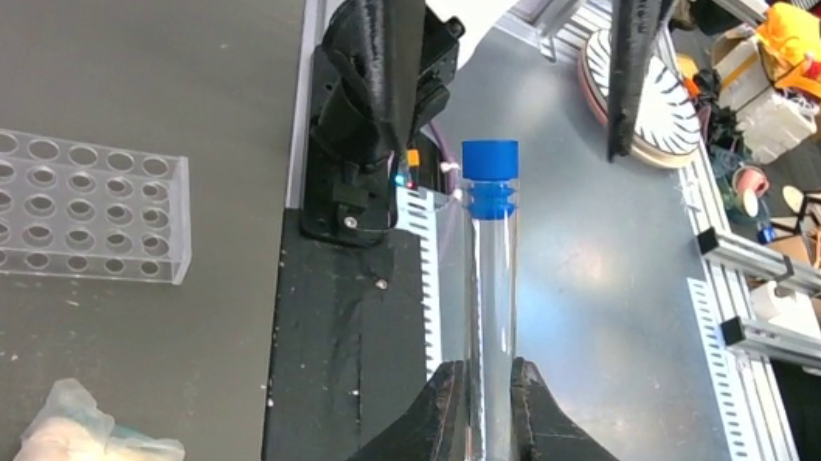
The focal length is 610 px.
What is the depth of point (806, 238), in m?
2.750
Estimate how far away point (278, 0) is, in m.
0.543
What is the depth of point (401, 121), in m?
0.138
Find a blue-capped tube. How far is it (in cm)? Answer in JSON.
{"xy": [488, 159], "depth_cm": 13.0}
